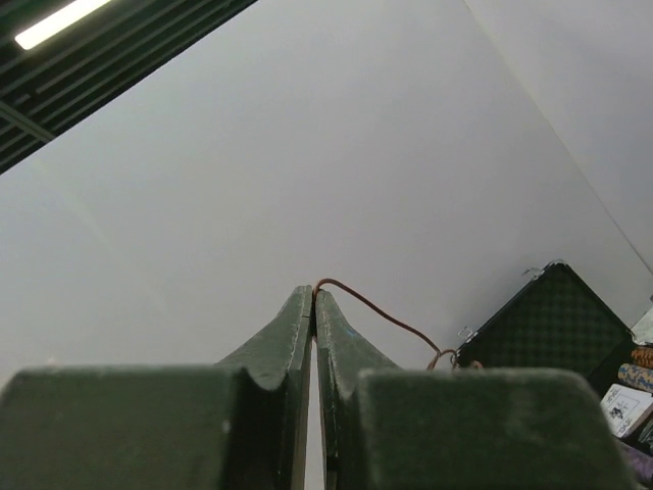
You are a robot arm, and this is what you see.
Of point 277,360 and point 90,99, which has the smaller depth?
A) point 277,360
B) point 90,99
A

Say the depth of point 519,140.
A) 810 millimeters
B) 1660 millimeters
A

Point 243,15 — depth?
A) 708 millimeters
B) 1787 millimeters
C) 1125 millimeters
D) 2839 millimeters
A

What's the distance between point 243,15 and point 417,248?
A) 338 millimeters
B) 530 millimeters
B

